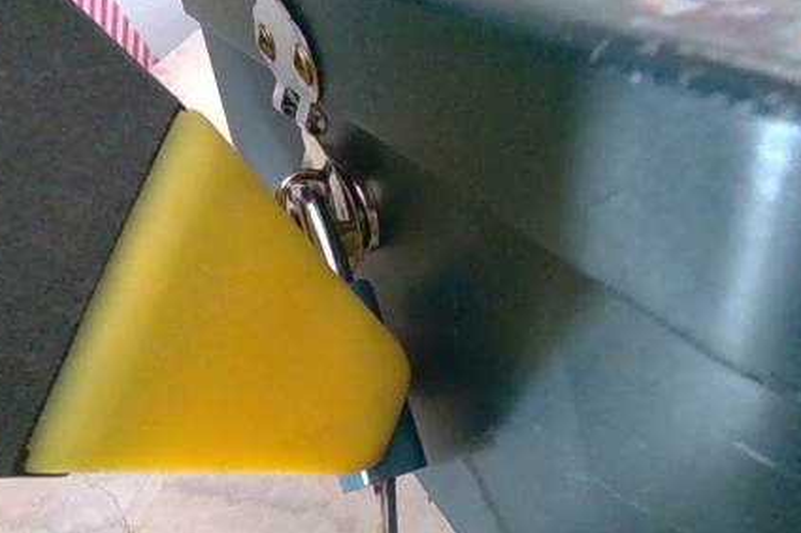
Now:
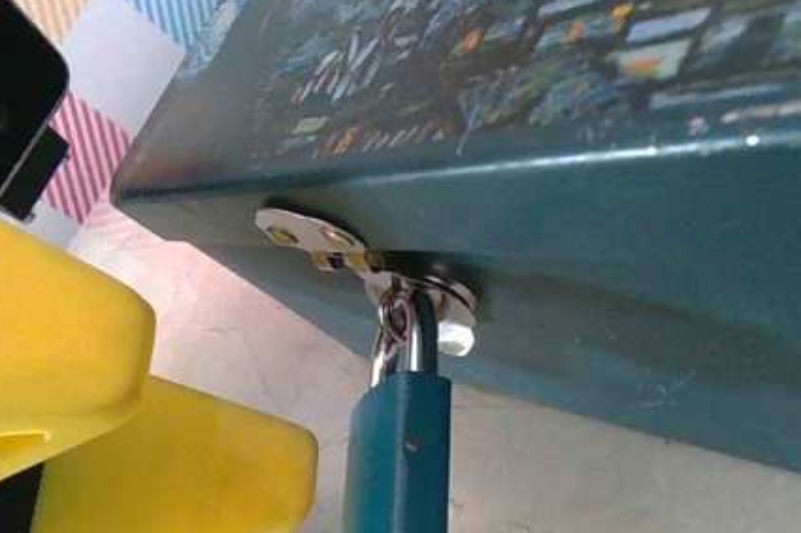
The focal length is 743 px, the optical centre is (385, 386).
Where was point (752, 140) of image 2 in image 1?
moved
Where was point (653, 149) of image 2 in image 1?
moved
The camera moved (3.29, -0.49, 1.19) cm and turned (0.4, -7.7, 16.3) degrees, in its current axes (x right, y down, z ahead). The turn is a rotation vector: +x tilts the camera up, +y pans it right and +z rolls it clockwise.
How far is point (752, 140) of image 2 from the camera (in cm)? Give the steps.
Same point in image 1: it moved, so can't triangulate
Estimated depth: about 4.4 cm
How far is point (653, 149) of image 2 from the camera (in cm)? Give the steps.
Same point in image 1: it moved, so can't triangulate
Estimated depth: about 4.9 cm
